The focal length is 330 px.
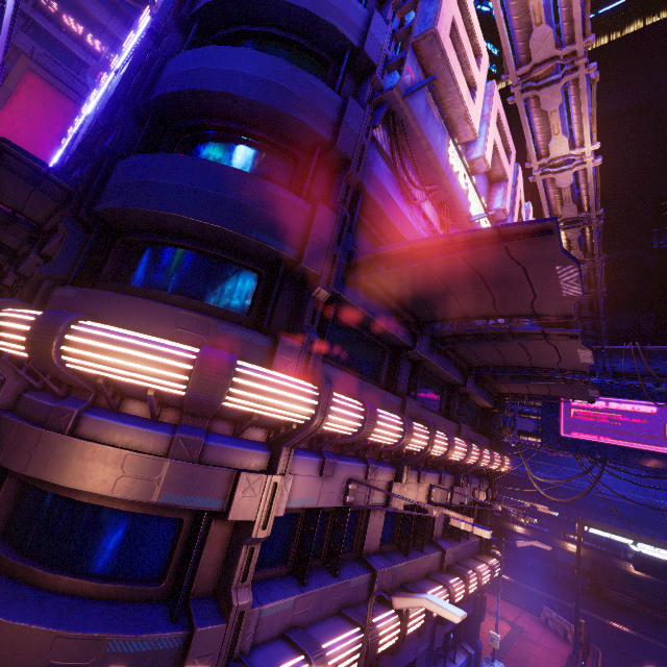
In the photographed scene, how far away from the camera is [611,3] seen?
239 feet

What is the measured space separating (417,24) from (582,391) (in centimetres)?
1439

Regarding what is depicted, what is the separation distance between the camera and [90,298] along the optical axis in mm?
5773

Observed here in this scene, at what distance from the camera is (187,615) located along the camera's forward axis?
17.3ft

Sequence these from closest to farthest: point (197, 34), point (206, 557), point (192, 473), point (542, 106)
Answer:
point (192, 473)
point (206, 557)
point (197, 34)
point (542, 106)

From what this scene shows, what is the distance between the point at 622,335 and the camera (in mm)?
51406

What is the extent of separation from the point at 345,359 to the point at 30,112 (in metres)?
27.6

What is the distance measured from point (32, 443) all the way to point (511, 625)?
26.8 m

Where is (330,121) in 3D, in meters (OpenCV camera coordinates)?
(-0.06, -4.83, 7.59)

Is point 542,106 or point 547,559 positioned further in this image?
point 547,559

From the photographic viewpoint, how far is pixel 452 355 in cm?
1252

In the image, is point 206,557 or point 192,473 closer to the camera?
point 192,473

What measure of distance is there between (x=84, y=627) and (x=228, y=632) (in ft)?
6.61

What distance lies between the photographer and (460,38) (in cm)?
904

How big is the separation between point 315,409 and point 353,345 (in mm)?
3720

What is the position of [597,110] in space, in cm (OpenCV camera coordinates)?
(4627, -3897, 5841)

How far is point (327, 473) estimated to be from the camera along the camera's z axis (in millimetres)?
7371

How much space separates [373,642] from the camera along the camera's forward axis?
7.31 metres

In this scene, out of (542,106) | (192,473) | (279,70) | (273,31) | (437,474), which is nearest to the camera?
(192,473)

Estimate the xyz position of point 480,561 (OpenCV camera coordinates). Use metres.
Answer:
(6.50, 10.04, 14.71)

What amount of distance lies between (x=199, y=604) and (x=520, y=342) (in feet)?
34.4

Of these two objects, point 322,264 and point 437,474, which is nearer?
point 322,264

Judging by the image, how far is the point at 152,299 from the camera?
624cm
